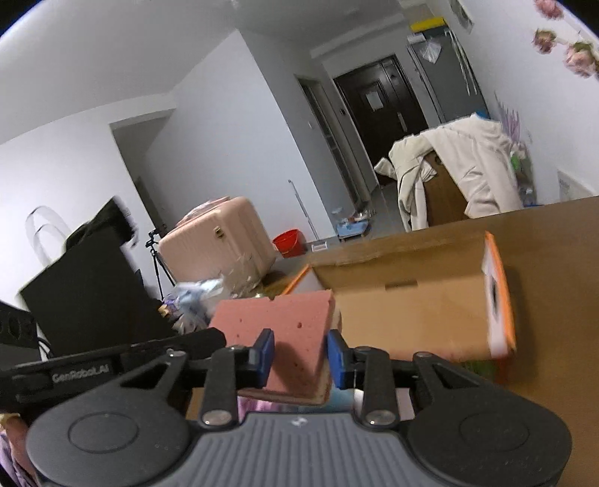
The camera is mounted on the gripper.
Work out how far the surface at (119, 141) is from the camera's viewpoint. 294.5 cm.
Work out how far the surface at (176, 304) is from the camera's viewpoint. 67.5 cm.
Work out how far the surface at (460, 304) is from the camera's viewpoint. 34.1 cm.
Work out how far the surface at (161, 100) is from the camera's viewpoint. 274.8 cm.
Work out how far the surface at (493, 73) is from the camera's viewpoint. 126.6 cm.
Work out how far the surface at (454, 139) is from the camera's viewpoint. 86.3 cm.
